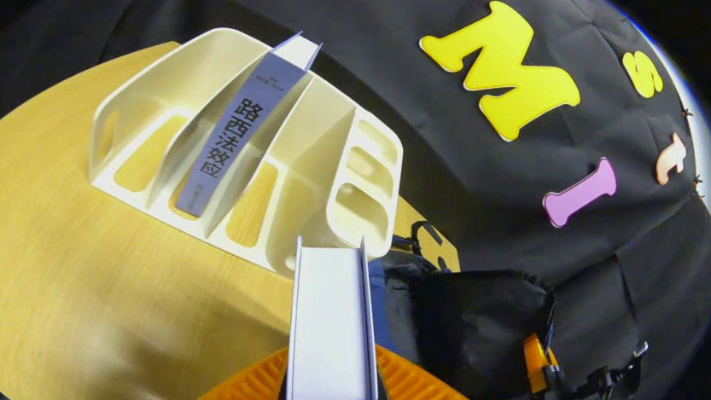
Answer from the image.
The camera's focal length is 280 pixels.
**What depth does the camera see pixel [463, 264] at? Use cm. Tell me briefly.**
Relative to the camera, pixel [463, 264] sits at a depth of 93.3 centimeters.

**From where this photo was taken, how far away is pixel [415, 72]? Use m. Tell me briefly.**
Relative to the camera, pixel [415, 72] sits at a depth of 0.530 meters.

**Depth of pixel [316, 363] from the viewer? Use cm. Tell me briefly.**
The range from the camera to pixel [316, 363] is 9.5 centimeters.

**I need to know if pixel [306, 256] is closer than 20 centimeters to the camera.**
Yes.

